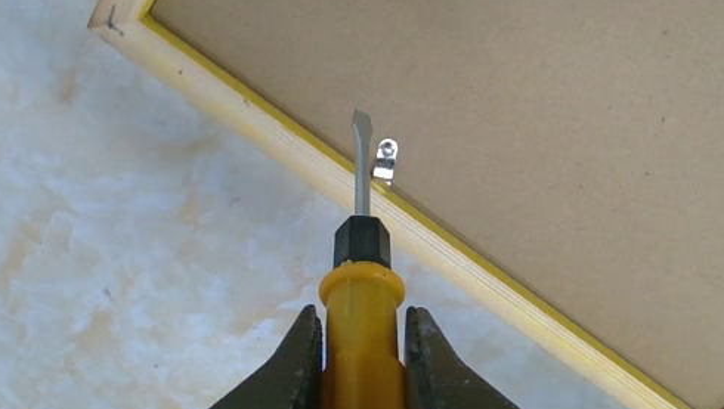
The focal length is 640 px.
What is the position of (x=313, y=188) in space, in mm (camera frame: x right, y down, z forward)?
(-21, -7, 278)

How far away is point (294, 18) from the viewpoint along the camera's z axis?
0.241m

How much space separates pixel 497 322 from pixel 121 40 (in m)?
0.204

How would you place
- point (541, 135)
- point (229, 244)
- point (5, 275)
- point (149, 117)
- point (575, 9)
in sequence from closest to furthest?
1. point (575, 9)
2. point (541, 135)
3. point (149, 117)
4. point (229, 244)
5. point (5, 275)

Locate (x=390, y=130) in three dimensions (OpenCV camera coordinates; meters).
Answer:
(0.012, -0.029, 0.256)

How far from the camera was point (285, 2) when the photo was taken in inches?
9.39

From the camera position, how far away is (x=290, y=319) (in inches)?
12.24

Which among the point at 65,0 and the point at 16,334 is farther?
the point at 16,334

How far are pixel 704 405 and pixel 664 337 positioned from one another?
0.049 metres

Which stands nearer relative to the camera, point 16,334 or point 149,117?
point 149,117

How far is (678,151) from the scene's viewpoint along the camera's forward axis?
0.799ft

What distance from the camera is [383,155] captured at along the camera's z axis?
261 millimetres

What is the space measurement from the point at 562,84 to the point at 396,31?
0.211 feet

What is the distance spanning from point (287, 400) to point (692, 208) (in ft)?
0.713

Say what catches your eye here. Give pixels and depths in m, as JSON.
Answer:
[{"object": "yellow-handled screwdriver", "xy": [362, 377], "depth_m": 0.117}]

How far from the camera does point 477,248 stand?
10.91 inches

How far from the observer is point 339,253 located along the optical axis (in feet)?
0.481

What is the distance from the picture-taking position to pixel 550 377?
30.8 cm
